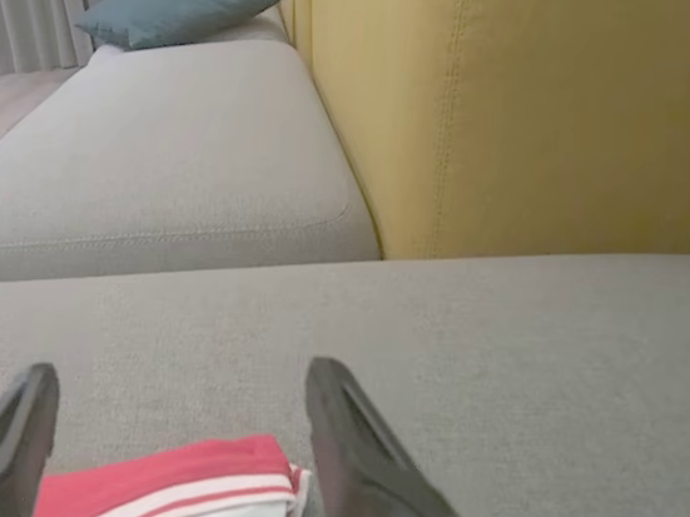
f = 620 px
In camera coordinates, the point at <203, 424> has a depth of 30 centimeters.
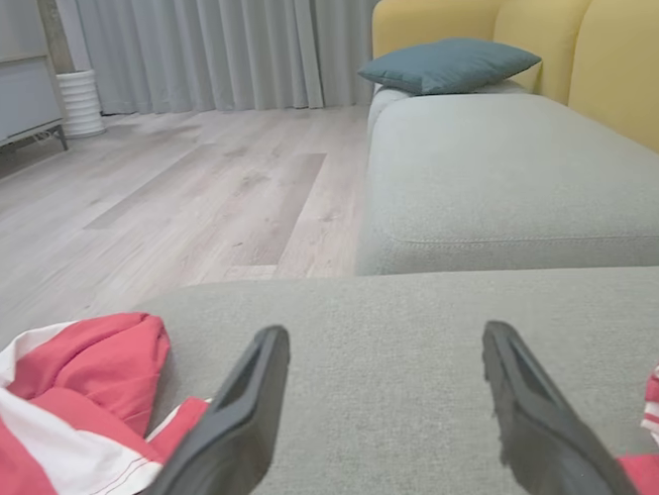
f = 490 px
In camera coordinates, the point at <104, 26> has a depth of 378 centimeters.
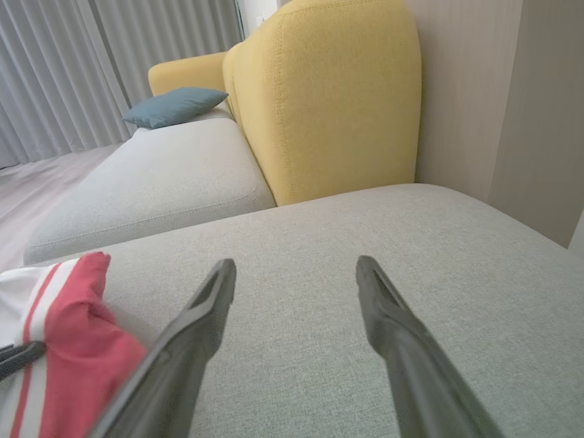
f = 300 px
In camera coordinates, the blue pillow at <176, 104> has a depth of 165 centimeters.
